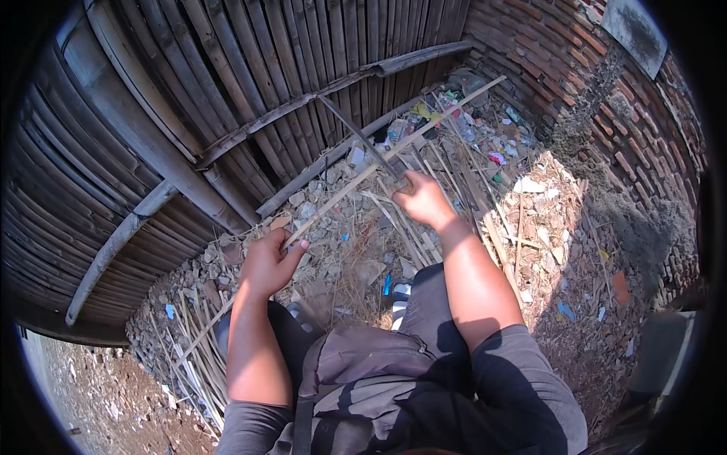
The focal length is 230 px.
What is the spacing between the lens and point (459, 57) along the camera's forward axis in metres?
0.993

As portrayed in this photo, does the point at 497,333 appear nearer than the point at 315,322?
Yes

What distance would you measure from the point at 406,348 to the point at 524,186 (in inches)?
37.49

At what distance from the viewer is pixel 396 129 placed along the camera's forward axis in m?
0.997

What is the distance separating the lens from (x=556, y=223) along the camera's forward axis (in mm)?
814

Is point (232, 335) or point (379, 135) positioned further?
point (379, 135)

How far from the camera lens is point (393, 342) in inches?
14.32

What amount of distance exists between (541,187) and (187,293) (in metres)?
1.629

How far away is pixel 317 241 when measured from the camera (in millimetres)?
818

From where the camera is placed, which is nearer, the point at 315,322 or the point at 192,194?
the point at 192,194

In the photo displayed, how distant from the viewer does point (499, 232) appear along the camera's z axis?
80.3 centimetres

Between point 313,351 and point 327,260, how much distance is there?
1.544ft

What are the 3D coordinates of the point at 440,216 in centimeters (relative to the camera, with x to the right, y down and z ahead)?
(13.4, -1.3, 37.7)

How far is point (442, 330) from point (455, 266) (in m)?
0.126

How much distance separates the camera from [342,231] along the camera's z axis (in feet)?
2.769

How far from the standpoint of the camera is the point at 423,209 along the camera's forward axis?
390 mm

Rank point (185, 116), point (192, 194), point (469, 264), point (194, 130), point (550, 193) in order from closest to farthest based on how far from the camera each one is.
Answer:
1. point (469, 264)
2. point (185, 116)
3. point (194, 130)
4. point (192, 194)
5. point (550, 193)

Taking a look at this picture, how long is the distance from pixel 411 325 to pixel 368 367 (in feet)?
0.454

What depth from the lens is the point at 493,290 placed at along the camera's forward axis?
309 mm

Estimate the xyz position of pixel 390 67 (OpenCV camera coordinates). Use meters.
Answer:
(0.108, -0.559, 0.693)

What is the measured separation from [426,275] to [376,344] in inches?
6.55

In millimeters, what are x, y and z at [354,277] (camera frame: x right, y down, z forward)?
(-19, 179, 773)

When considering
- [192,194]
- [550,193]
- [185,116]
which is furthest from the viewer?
[550,193]
